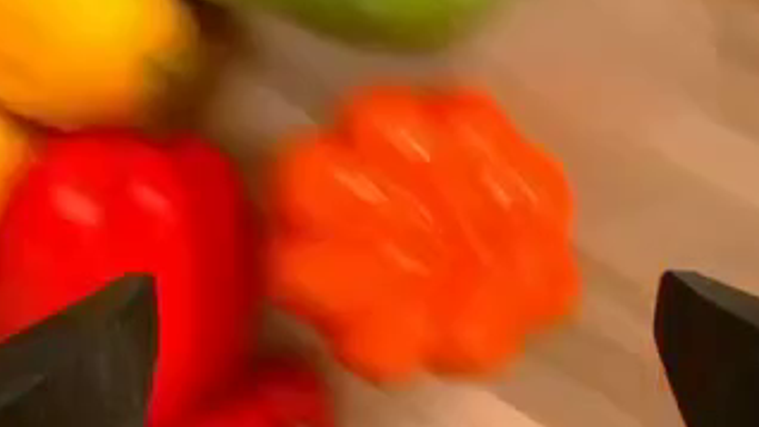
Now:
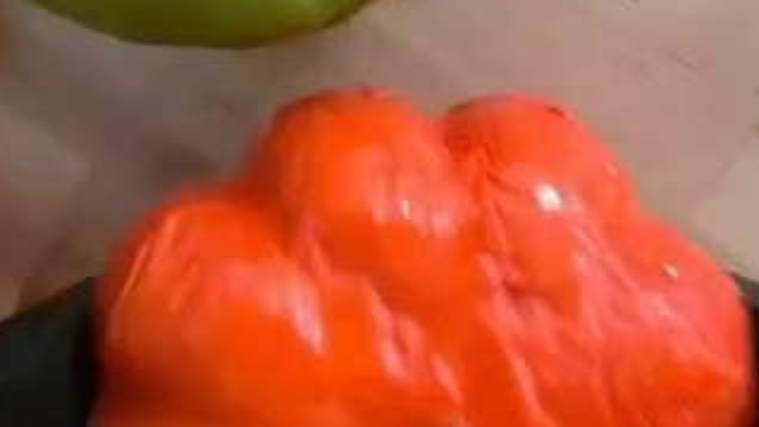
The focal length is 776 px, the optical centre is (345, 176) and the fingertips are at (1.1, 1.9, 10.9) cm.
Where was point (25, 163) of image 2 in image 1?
[280, 118]
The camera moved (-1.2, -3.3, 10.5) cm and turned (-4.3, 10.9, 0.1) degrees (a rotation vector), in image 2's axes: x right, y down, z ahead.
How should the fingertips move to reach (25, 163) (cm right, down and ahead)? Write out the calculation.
Same point in image 1: (280, 118)
Lens distortion: small
With the camera's turn undone = (280, 118) rotated by (4.3, -10.9, -0.1) degrees = (126, 56)
Disparity in y = 56 − 163 = -107 px
Pixels from centre = 56 − 176 = -120 px
Depth = (focal length × move down − pixels from centre × move ahead) / disparity = (776 × (-3.3) − (-120) × 10.5) / (-107) = (-2560.8 − (-1260)) / (-107) = -1300.8 / (-107) = 12.2 cm
Right of the camera = (x − centre x) × depth / focal length = (25 − 345) × 12.2 / 776 = -5.0 cm
Down from the camera = (y − centre y) × depth / focal length = (163 − 176) × 12.2 / 776 = -0.2 cm
From the fingertips = (right, down, depth) − fingertips = (-5.0, -0.2, 12.2) − (1.1, 1.9, 10.9) = (-6.1, -2.1, 1.3) cm
Between the fingers? no
